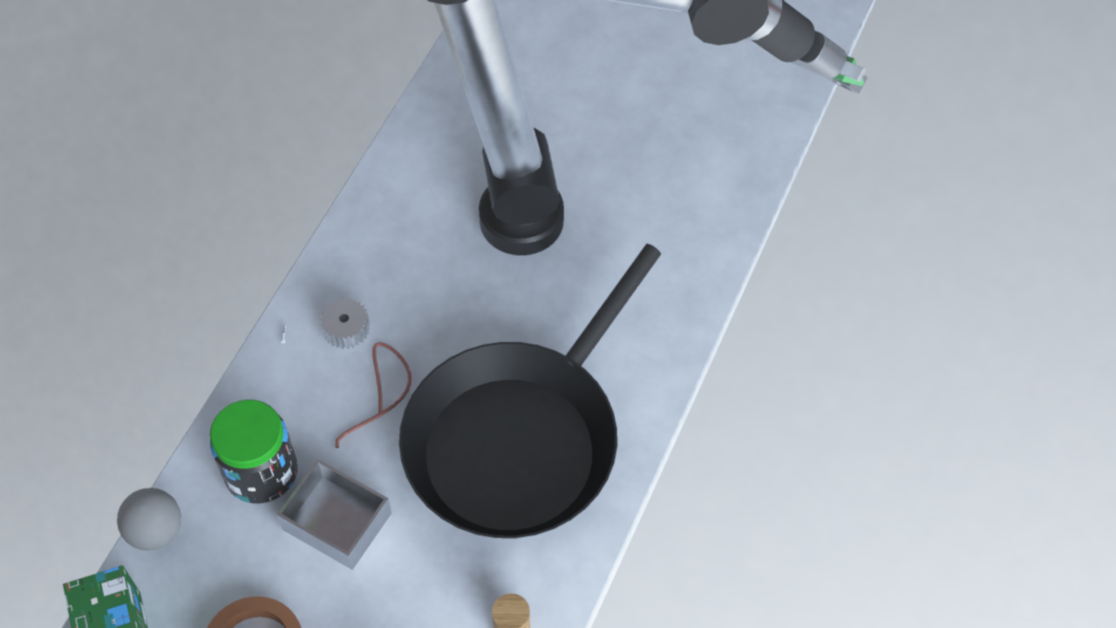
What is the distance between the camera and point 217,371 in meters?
2.46

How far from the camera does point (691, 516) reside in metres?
2.34

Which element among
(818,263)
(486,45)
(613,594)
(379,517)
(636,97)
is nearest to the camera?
(486,45)

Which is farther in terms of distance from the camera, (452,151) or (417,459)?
(452,151)

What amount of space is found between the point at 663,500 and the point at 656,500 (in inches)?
0.42

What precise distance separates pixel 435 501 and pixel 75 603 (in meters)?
0.38

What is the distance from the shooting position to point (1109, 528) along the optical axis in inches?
91.83

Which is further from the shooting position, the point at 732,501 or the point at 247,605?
the point at 732,501

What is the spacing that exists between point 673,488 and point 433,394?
731 mm

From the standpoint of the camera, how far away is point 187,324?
250.8 centimetres

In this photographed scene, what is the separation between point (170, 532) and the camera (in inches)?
64.03

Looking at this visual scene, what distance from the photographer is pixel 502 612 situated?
5.154 ft

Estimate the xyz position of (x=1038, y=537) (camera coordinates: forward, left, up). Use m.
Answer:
(2.324, -0.729, -0.339)

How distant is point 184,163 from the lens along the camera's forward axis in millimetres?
2674

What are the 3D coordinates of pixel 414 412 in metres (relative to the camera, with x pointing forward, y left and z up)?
(1.707, 0.160, -0.109)

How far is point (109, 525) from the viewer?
232.6cm

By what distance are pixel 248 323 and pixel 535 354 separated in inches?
35.60
